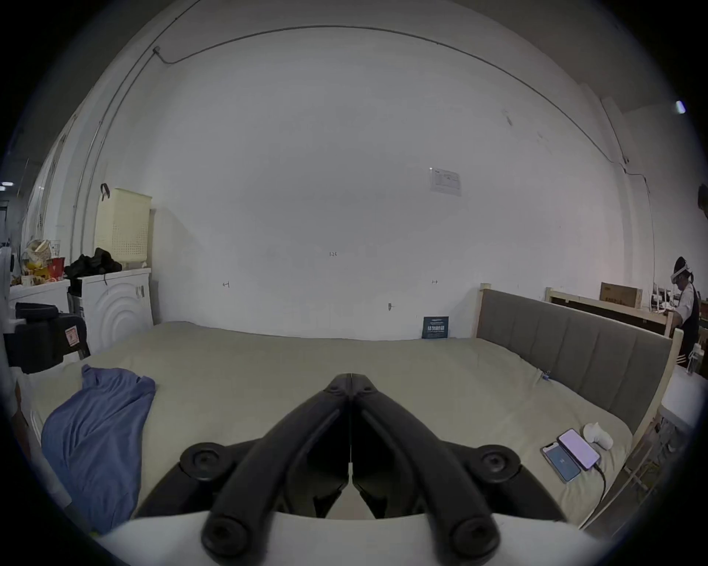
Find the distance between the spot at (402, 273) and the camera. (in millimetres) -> The depth is 1189 mm.
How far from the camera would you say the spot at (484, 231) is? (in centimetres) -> Maybe 120.5 cm.
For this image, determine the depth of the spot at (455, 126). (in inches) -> Depth: 43.4 in.
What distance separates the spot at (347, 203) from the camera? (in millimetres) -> I'd estimate 1125 mm.
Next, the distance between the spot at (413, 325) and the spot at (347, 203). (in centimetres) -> About 81.4 cm apart.
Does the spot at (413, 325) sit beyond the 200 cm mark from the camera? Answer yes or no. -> No.
